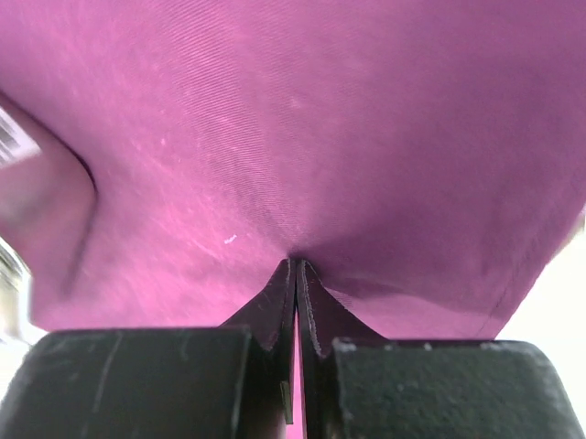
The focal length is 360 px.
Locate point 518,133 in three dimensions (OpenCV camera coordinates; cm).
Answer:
(5.3, -2.2, 8.7)

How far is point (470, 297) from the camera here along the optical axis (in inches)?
4.92

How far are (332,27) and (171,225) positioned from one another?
4.27 inches

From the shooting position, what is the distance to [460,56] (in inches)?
3.18

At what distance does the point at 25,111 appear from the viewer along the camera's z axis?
0.14 m

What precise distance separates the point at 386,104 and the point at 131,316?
195 mm

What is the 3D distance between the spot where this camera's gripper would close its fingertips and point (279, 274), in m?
0.03

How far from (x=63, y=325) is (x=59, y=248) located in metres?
0.09

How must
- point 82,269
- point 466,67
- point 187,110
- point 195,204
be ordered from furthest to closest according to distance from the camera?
point 82,269
point 195,204
point 187,110
point 466,67

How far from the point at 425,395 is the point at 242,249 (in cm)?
12.5

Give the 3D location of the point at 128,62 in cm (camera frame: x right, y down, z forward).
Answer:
(-5.5, -5.2, 11.4)

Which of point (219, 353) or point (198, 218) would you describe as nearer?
point (219, 353)

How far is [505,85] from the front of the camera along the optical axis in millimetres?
81

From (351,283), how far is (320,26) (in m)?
0.09

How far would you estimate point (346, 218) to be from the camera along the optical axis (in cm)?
12.0

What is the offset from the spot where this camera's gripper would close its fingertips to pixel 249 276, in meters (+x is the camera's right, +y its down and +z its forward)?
(-0.021, 0.005, 0.011)

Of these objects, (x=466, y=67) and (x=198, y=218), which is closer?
(x=466, y=67)

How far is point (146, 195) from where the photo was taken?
6.01 inches

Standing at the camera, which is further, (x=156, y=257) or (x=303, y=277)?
(x=156, y=257)

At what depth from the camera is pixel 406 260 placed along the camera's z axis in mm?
124

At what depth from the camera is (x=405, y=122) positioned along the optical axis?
0.311 feet

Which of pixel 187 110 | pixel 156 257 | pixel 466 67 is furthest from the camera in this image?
pixel 156 257

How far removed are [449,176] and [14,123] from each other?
160 millimetres

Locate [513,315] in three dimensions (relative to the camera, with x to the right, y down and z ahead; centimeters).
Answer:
(7.3, 3.1, 12.3)

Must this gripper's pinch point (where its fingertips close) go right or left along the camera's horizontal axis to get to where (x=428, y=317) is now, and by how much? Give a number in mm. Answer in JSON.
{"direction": "right", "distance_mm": 51}

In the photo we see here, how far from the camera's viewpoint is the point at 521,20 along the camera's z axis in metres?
0.07

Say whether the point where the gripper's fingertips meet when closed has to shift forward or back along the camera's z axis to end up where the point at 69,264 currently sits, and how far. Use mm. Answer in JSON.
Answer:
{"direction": "forward", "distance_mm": 41}
